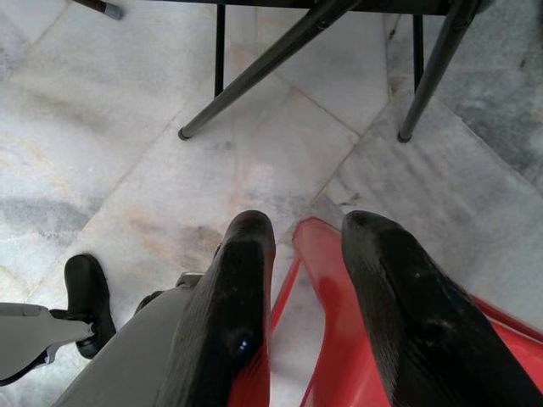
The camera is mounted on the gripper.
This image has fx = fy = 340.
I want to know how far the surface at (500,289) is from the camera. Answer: ~645 millimeters
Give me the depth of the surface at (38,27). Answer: ~670 millimeters
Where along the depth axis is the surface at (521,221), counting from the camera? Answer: ~651 millimeters
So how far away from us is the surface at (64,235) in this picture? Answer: ~644 millimeters
